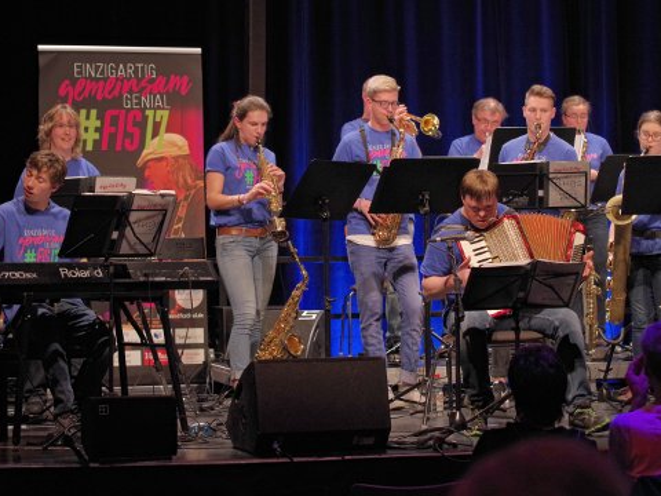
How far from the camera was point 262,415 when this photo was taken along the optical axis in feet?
35.0

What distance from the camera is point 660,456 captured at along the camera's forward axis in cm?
783

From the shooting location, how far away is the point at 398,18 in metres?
21.9

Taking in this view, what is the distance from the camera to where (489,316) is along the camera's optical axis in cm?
1318

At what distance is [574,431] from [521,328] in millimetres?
6087

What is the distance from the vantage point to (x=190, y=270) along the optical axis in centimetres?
1230

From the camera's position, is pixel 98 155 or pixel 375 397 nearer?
pixel 375 397

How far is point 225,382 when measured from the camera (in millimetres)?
15984

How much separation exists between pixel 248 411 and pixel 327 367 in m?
0.44

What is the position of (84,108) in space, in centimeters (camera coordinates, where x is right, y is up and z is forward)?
(-202, 115, 1850)

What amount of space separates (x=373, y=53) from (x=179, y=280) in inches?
395

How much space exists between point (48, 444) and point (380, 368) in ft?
5.85

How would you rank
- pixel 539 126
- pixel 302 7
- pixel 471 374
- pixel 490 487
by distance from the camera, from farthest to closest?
pixel 302 7 > pixel 539 126 > pixel 471 374 > pixel 490 487

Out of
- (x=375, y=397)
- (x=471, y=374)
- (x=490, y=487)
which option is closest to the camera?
(x=490, y=487)

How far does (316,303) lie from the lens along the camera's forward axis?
71.3ft

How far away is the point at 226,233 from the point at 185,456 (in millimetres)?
3784

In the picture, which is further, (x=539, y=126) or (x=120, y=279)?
(x=539, y=126)

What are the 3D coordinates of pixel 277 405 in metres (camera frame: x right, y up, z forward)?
(-0.25, -0.75, 10.73)

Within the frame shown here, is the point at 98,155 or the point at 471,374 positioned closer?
the point at 471,374

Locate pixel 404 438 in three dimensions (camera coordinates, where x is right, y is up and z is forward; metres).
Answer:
(0.39, -1.00, 11.82)

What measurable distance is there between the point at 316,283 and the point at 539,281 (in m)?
9.99

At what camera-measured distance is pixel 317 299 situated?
2166 centimetres

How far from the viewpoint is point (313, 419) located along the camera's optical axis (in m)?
10.8
